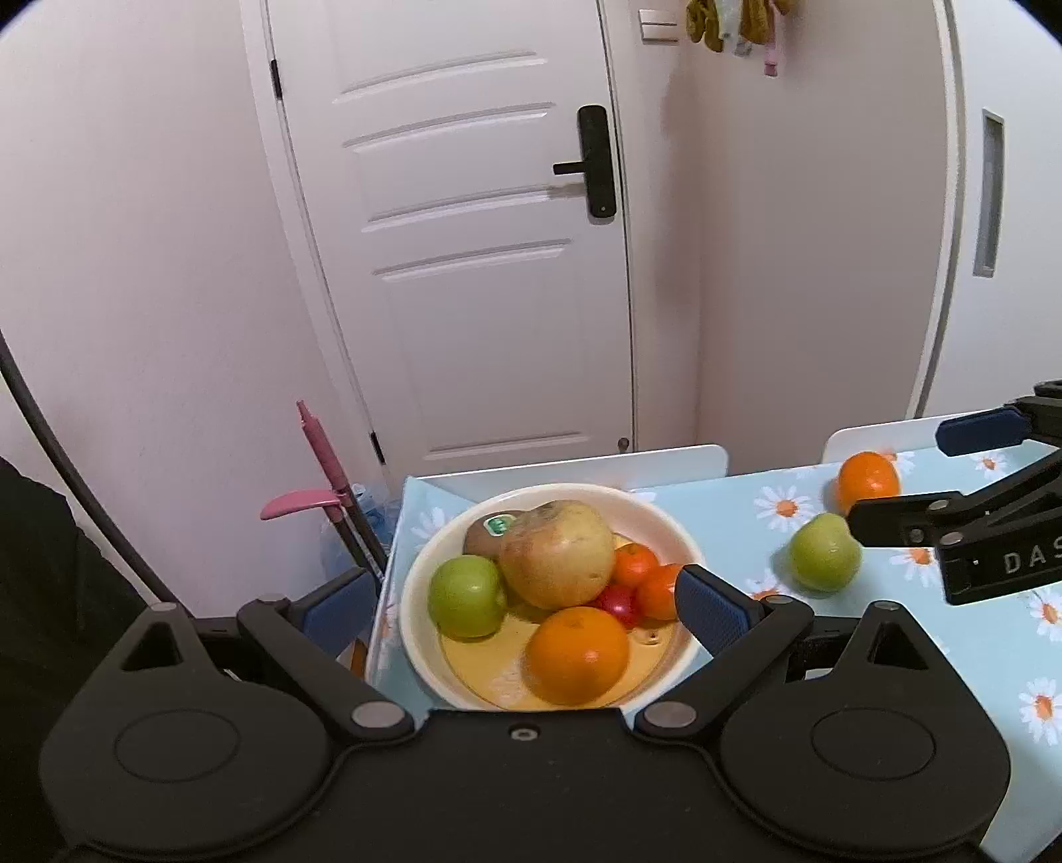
The large pale apple @ (556, 555) has a width of seven centimetres.
Comparing how far the large pale apple @ (556, 555) and the white door are from the camera, the nearer is the large pale apple.
The photo places the orange at a depth of thirty-three centimetres.
From the viewpoint of this photo, the green apple @ (465, 596) is twenty-nine centimetres away.
